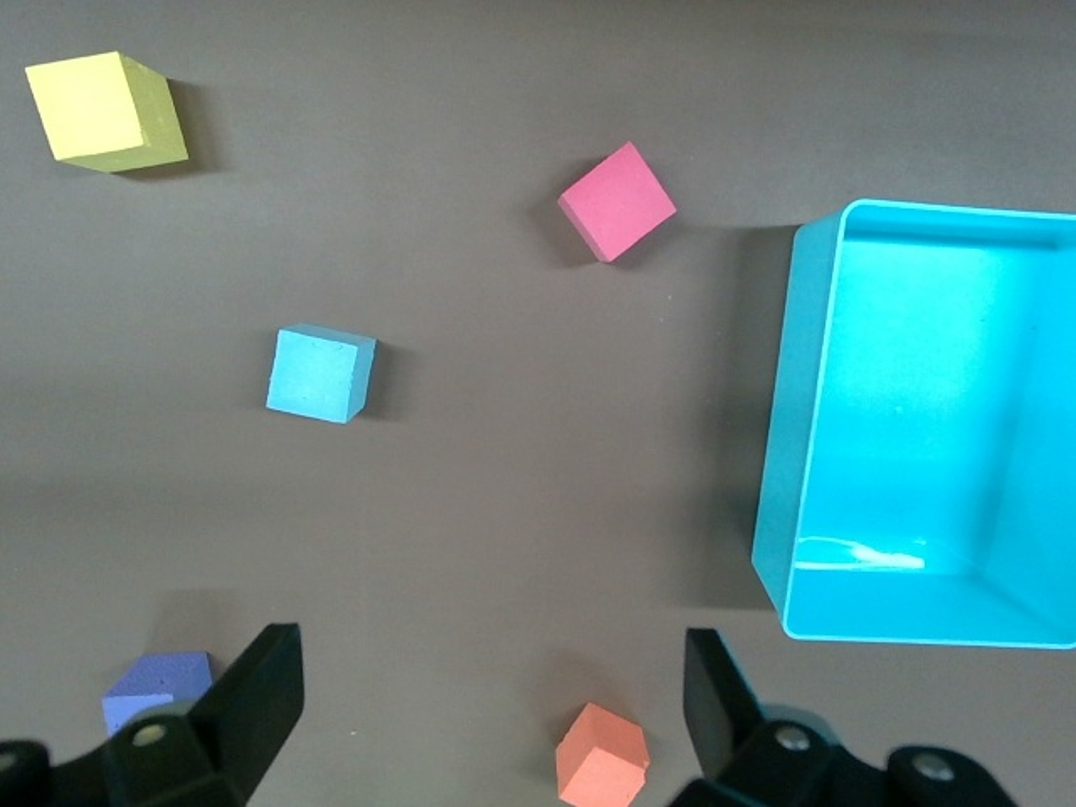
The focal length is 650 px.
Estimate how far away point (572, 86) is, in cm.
49.8
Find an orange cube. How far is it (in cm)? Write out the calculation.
Position in the image: (602, 760)
Endpoints: (557, 754), (648, 754)
Size in pixels = 648 - 557 = 91 px
Actual size ~ 8.3 cm
Distance from the camera = focal length * actual size / size in pixels = 650 * 8.3 / 91 = 59.3 cm
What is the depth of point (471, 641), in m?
0.592
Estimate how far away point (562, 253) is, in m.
0.523
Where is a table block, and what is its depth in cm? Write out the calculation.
Position in the image: (323, 365)
Endpoints: (274, 363), (366, 382)
Size in pixels = sqrt((366 - 274)**2 + (382 - 363)**2) = 94 px
Actual size ~ 6.8 cm
Distance from the camera = focal length * actual size / size in pixels = 650 * 6.8 / 94 = 47.0 cm
